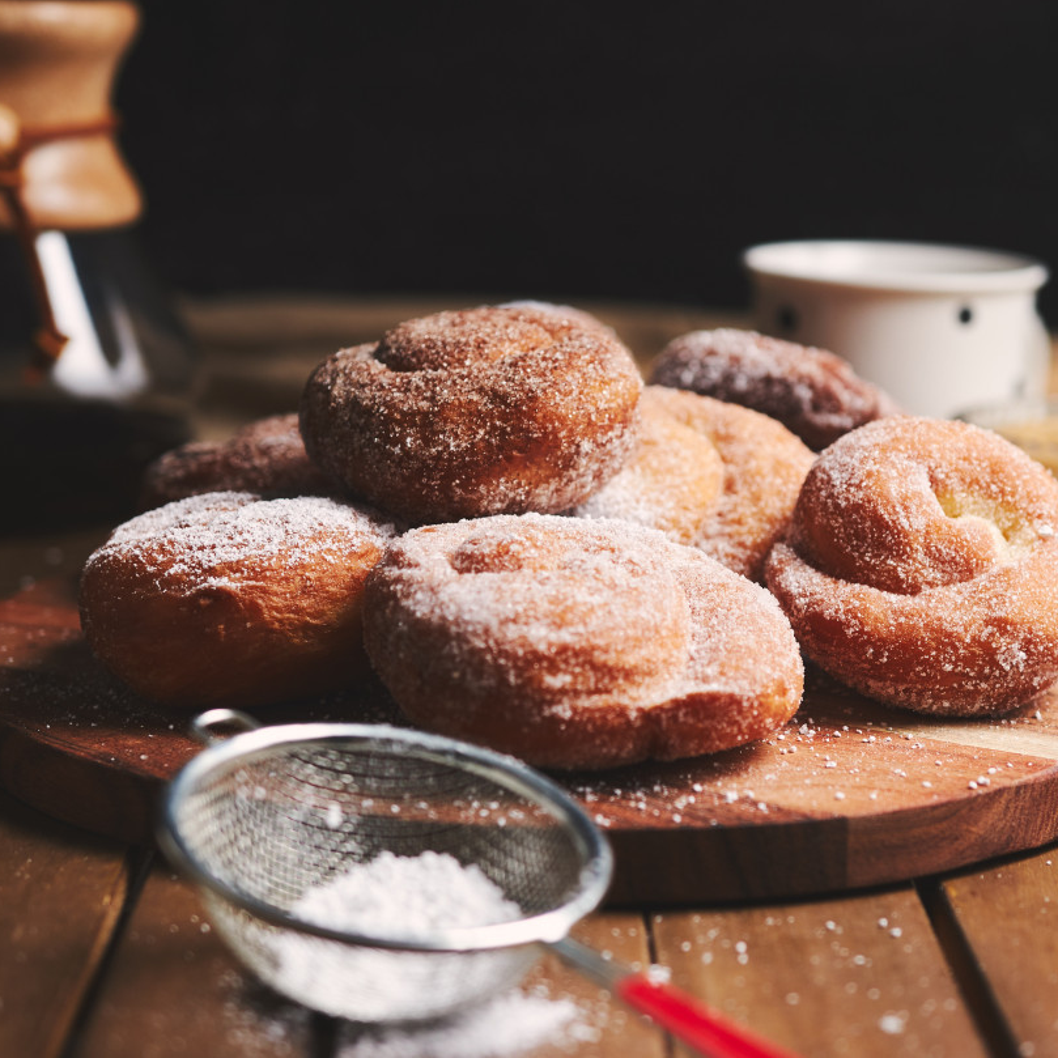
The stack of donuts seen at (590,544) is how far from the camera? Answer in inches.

It's about 19.2 in away.

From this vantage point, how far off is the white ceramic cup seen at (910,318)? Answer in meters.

The depth is 0.684 m.

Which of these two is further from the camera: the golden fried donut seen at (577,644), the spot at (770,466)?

The spot at (770,466) is the farther one.

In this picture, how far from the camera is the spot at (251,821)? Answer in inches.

Roughly 17.7 in.

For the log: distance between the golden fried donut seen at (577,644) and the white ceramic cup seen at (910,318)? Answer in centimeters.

The distance is about 26.2 cm.

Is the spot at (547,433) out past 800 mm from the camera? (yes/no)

no

